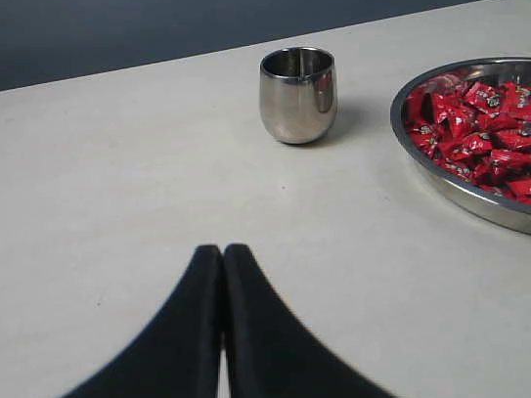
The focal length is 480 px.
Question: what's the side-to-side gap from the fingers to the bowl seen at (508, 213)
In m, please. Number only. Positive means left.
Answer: -0.204

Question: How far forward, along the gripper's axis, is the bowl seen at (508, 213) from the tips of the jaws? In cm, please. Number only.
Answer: 20.6

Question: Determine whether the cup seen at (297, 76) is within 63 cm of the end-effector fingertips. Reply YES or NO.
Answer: YES

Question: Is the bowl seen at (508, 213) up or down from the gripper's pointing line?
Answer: down

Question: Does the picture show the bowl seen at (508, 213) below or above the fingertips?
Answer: above

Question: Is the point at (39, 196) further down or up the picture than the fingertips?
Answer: up

